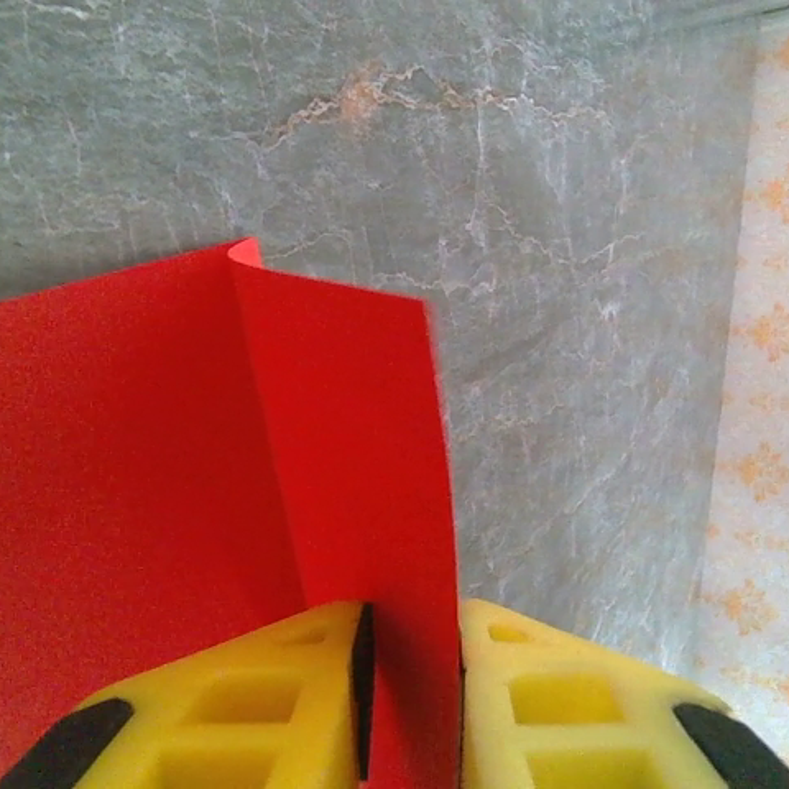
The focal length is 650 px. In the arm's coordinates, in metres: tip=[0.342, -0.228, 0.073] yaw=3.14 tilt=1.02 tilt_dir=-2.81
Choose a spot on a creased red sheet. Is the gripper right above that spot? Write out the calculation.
Creased red sheet: at (155, 459)
Going straight down, the gripper lands at: (183, 557)
Gap right in the image ≈ -0.004 m
Gap up in the image ≈ 0.020 m
Image right, in the arm's axes = (cos(yaw), sin(yaw)) = (cos(3.14), sin(3.14)) = (-1.000, 0.002)
Image up, in the arm's axes = (-sin(yaw), cos(yaw)) = (-0.002, -1.000)
Move = gap right × image right + gap up × image up = -0.004 × (-1.000, 0.002) + 0.020 × (-0.002, -1.000) = (0.004, -0.020) m
Target = tip + move = (0.342, -0.228) + (0.004, -0.020) = (0.346, -0.248) m
Length of the move = √(0.004² + (-0.020)²) = 0.02040 m
Lined up (within 0.02 m)? 0.02040 ≥ 0.02, so no
